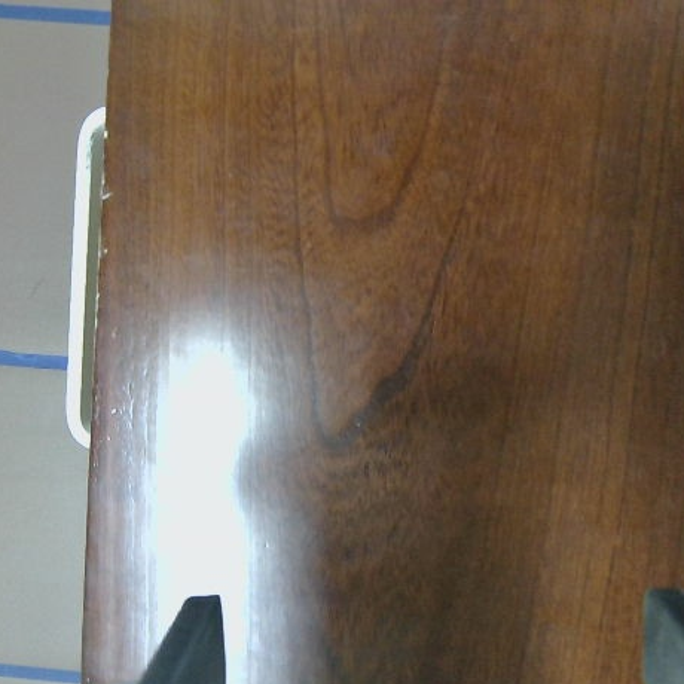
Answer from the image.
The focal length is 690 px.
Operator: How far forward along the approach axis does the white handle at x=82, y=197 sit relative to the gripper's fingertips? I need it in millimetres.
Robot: Close to 204 millimetres.
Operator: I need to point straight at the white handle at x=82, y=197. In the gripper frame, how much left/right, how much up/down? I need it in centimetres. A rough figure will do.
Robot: You'd move 16 centimetres left and 12 centimetres up.
